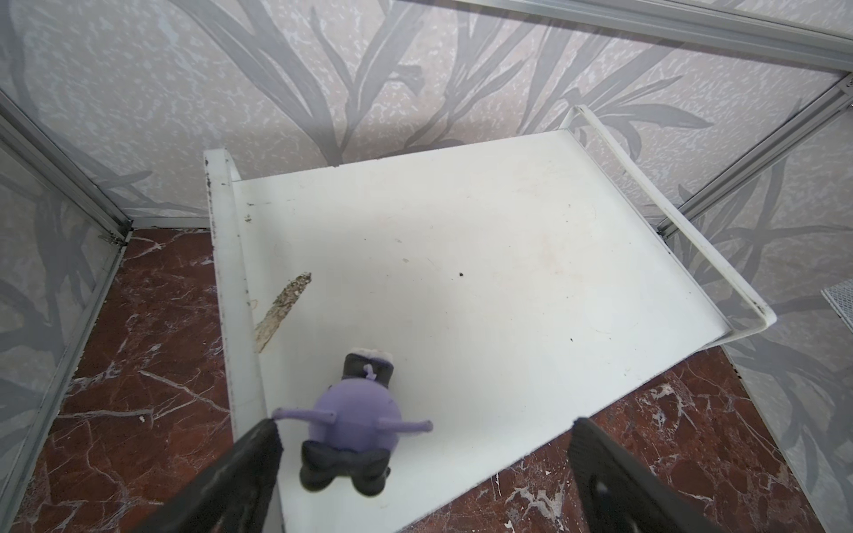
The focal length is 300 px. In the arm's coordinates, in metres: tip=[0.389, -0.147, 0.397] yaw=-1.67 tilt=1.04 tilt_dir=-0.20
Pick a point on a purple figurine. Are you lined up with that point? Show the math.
Purple figurine: at (353, 418)
Spot straight below the gripper: (402, 448)
Gap right in the image ≈ -0.022 m
Gap up in the image ≈ 0.007 m
Image right, in the arm's axes = (cos(yaw), sin(yaw)) = (cos(-1.67), sin(-1.67)) = (-0.099, -0.995)
Image up, in the arm's axes = (-sin(yaw), cos(yaw)) = (0.995, -0.099)
Move = gap right * image right + gap up * image up = -0.022 * (-0.099, -0.995) + 0.007 * (0.995, -0.099) = (0.009, 0.021) m
Goal = tip + move = (0.389, -0.147) + (0.009, 0.021) = (0.398, -0.126) m
Length of the move = sqrt(0.009^2 + 0.021^2) = 0.023 m
Lined up (within 0.02 m)? 0.023 >= 0.02, so no
